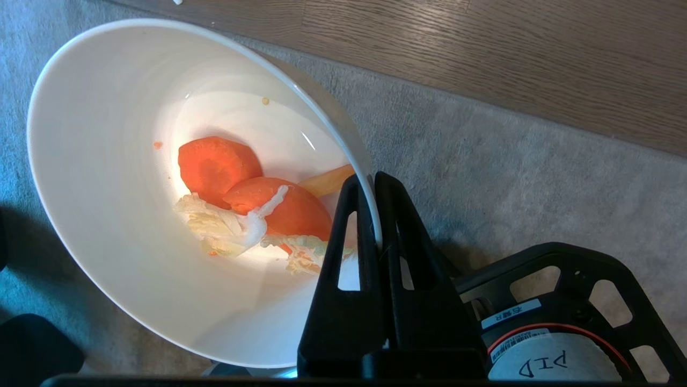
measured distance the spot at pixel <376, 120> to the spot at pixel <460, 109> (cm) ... 16.3
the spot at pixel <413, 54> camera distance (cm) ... 65.6
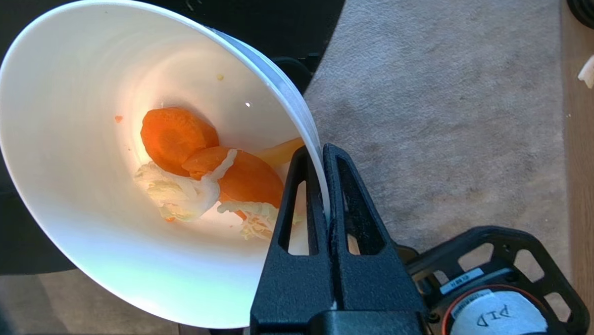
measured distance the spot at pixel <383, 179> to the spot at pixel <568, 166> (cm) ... 44.6
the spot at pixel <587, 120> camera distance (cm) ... 75.0
